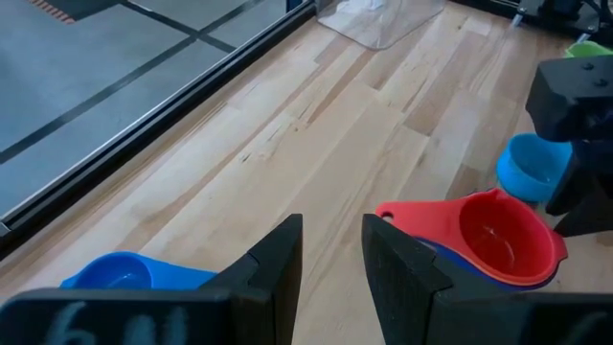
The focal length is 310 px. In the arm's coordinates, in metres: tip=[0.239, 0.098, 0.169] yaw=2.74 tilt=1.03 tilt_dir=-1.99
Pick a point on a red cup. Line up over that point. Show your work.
Red cup: at (484, 225)
Spot straight below the gripper: (317, 338)
Error right in the image: about 0.151 m
Error up in the image: about 0.086 m
Image right, in the arm's axes = (cos(yaw), sin(yaw)) = (cos(2.74), sin(2.74)) = (-0.920, 0.391)
Image up, in the arm's axes = (-sin(yaw), cos(yaw)) = (-0.391, -0.920)
Move = error right * image right + error up * image up = 0.151 * (-0.920, 0.391) + 0.086 * (-0.391, -0.920) = (-0.173, -0.020) m
Target = tip + move = (0.239, 0.098) + (-0.173, -0.020) = (0.066, 0.078) m
Distance to move = sqrt((-0.173)^2 + (-0.020)^2) = 0.174 m
Lined up before the move (within 0.02 m)? 0.174 >= 0.02, so no
